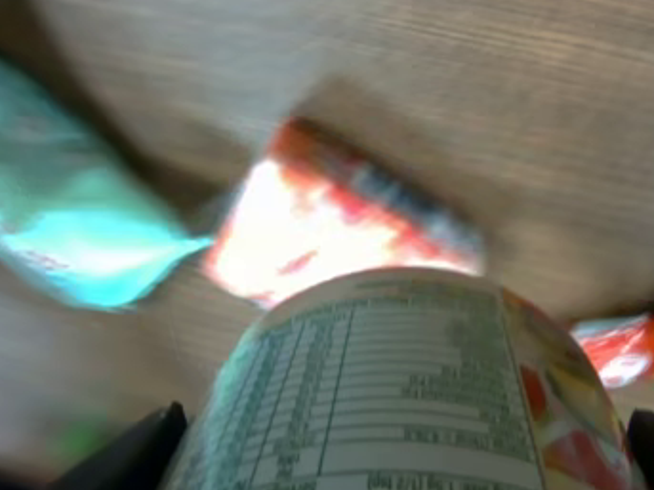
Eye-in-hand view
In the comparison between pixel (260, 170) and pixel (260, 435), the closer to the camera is pixel (260, 435).
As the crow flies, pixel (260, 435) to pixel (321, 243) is 5 inches.
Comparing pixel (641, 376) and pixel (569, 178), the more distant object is pixel (641, 376).
